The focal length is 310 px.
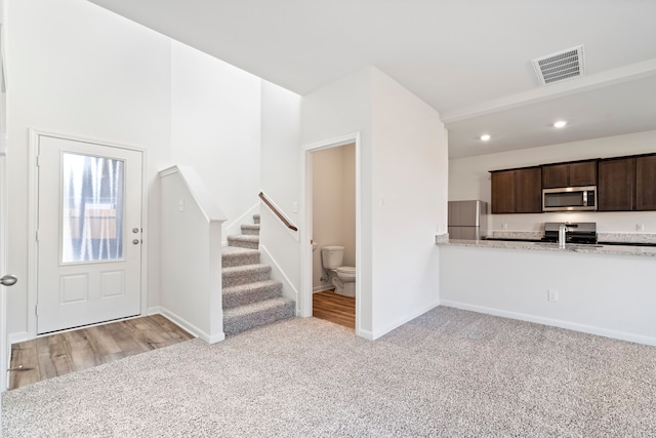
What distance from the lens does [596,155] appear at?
5094 millimetres

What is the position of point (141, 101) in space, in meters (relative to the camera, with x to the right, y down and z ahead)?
(-2.23, -1.42, 3.71)

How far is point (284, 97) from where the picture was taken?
12.9 feet

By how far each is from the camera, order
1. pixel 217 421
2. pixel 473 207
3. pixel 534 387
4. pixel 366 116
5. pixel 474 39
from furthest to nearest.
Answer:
pixel 473 207 > pixel 366 116 > pixel 474 39 > pixel 534 387 > pixel 217 421

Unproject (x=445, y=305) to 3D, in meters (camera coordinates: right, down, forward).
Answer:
(1.58, 1.16, 4.15)

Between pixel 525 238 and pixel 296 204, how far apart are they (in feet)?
15.2

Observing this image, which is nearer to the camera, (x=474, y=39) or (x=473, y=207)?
(x=474, y=39)

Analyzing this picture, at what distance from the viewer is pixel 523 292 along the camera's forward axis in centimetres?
355

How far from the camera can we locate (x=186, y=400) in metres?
1.97

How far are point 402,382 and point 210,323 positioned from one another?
1758 millimetres

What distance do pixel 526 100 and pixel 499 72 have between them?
0.66m

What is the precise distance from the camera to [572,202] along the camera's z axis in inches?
203

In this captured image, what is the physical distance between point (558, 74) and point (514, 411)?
119 inches

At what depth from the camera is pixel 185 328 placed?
10.6 feet

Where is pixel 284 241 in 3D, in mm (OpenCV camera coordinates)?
(-543, 281, 3852)

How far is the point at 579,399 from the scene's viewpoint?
1.99 m

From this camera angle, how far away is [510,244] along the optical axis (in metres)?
3.71

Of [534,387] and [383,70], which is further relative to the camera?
[383,70]

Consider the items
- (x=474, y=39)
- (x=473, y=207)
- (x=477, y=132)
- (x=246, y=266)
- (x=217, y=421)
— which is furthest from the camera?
(x=473, y=207)

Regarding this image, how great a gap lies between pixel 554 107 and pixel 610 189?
7.47ft

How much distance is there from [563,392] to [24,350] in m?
4.29

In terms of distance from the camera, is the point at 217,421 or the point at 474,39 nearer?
the point at 217,421

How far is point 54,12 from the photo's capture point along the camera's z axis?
313 cm
